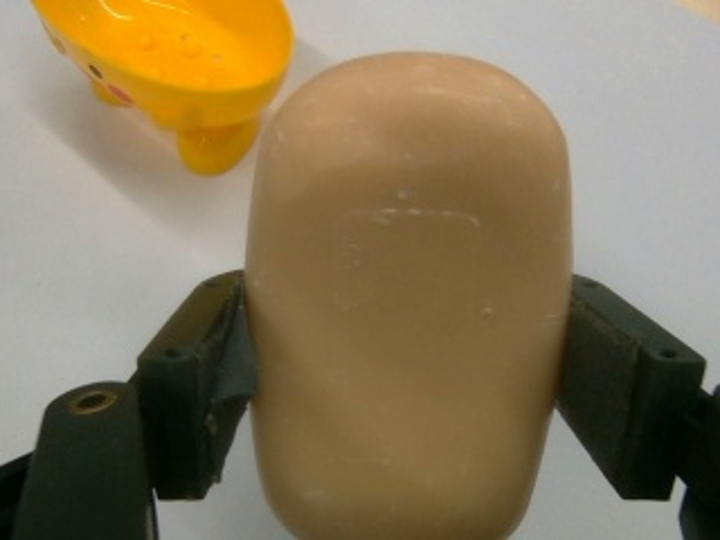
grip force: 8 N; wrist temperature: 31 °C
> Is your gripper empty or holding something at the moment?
Holding something
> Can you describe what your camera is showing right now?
A smooth tan rounded bar is held between two dark gripper fingers above a white surface, with a yellow dish that has feet and a face on it behind.
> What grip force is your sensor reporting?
8 N
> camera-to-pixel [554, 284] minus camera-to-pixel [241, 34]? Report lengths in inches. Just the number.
-5.3
